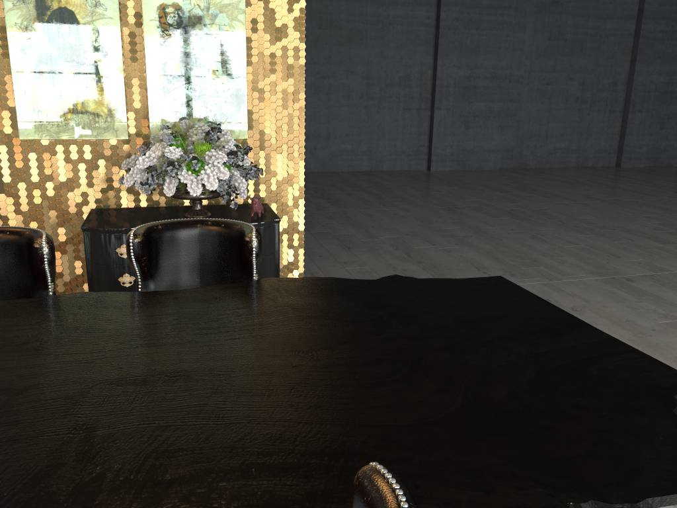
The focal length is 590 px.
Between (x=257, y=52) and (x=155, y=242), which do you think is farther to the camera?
(x=257, y=52)

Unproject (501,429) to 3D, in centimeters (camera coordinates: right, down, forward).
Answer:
(35, 39, 125)

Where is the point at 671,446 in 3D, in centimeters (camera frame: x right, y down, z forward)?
(68, 41, 120)

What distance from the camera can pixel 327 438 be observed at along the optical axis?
121cm

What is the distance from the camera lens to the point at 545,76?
12.6m

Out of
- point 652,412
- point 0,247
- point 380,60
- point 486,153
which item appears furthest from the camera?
point 486,153

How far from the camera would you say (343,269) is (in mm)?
5434

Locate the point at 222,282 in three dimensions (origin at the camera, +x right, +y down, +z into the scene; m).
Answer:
(-0.46, 0.14, 2.34)

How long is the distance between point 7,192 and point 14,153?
277 mm

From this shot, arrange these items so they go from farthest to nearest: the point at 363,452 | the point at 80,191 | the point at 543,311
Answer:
the point at 80,191, the point at 543,311, the point at 363,452

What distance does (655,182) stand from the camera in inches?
443

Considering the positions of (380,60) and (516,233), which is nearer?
(516,233)

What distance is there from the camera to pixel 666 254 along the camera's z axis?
6172 millimetres

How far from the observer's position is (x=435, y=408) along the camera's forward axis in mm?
1328

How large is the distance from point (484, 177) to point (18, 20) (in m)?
9.08

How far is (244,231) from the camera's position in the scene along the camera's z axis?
2.24 meters

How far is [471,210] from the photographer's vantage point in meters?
8.29

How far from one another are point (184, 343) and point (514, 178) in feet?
35.0

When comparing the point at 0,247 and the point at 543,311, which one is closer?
the point at 543,311

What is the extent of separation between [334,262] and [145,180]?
2.27 meters

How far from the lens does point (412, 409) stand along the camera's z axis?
1.32m

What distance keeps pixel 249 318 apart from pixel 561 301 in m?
3.58

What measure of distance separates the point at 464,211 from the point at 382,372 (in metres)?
6.91
